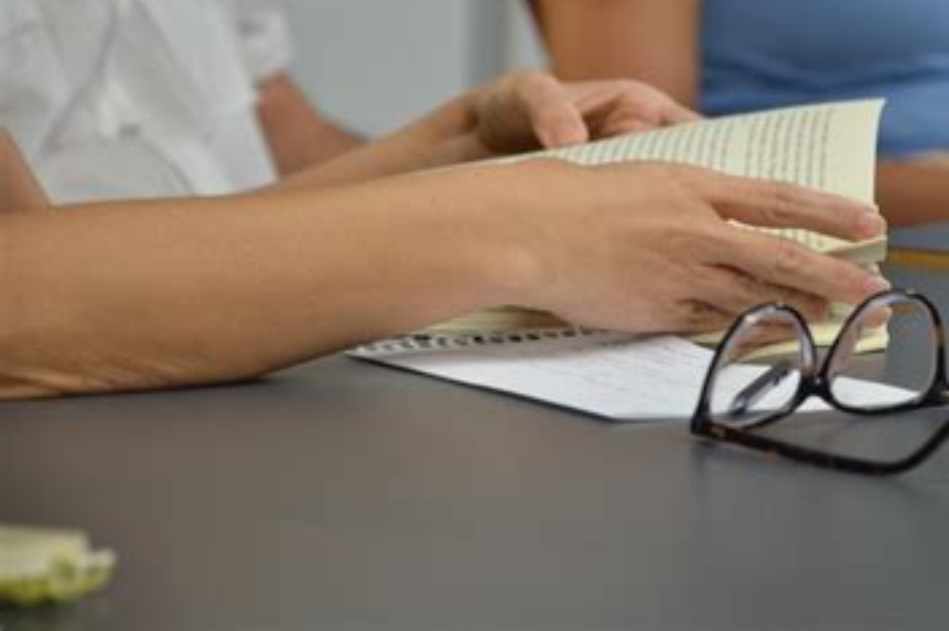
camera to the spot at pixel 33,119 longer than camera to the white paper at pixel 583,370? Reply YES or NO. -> YES
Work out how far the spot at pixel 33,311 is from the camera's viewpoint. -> 1.27 m
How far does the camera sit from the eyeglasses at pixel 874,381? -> 1.36 m
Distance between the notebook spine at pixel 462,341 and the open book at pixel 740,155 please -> 0.15 m
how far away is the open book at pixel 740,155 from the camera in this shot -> 1.48 m
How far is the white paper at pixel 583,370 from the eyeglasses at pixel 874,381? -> 0.12 m
